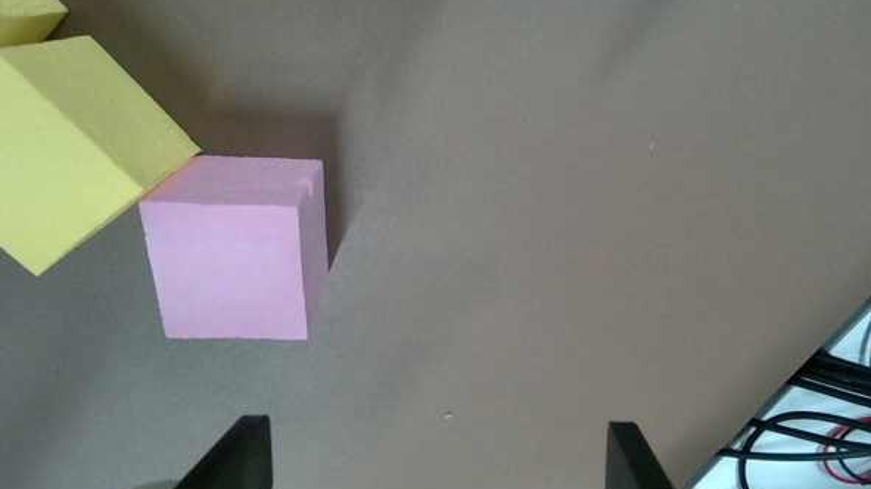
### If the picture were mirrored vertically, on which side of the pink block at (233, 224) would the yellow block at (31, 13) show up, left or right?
left

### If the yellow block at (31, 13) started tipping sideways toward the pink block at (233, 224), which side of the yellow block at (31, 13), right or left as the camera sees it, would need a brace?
right

